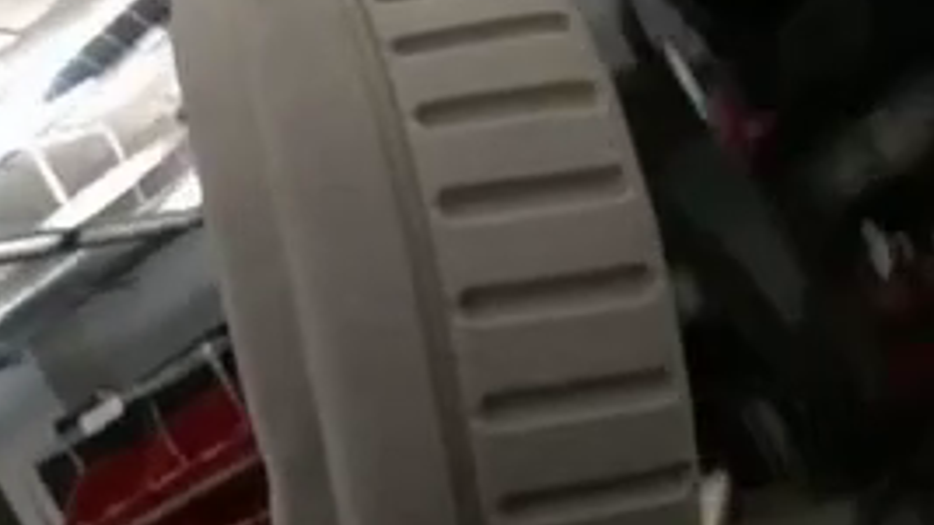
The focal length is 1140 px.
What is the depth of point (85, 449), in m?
5.03
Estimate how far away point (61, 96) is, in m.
4.25
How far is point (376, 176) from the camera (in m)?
0.07
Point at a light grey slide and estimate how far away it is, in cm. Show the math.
Location: (428, 204)
Edge pixels: (273, 488), (687, 396)
Size in the image = √((687 - 273)² + (488 - 396)²) = 424 px
Real size ≈ 2.6 cm
Depth = focal length × real size / size in the image = 1140 × 2.6 / 424 = 7.0 cm
